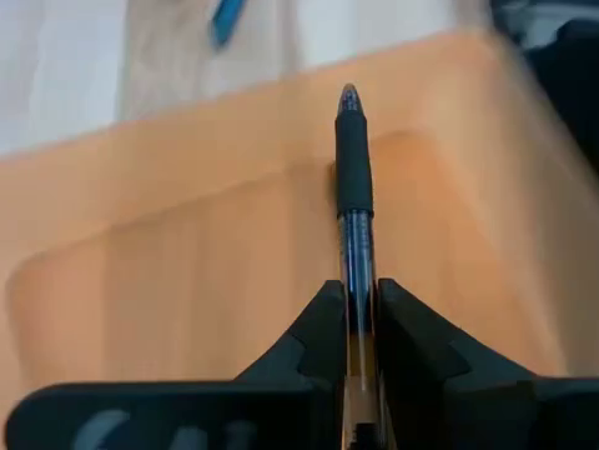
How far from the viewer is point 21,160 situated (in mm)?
212

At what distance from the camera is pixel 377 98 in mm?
248

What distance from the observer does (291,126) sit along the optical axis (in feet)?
0.773

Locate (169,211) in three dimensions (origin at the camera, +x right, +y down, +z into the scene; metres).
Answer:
(-0.067, -0.007, 0.212)

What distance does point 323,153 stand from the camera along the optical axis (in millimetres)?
232

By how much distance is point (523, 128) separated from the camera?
0.835ft

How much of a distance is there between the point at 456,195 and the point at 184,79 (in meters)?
0.172

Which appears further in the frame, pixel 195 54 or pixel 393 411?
pixel 195 54

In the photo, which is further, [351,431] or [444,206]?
[444,206]

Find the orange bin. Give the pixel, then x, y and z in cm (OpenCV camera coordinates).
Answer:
(167, 288), at (-6.4, 3.1, 20.0)

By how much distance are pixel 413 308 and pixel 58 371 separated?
0.172 m

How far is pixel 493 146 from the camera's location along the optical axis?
0.248 metres

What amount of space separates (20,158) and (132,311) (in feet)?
0.328

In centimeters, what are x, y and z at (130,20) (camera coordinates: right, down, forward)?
(-10.0, -12.1, 24.5)

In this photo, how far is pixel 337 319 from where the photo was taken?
0.080 meters

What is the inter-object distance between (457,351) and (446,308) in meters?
0.157

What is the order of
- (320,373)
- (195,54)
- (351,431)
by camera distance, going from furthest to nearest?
(195,54)
(351,431)
(320,373)

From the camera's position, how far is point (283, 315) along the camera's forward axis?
0.201 metres

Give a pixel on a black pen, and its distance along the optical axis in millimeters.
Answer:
(352, 175), 110 millimeters
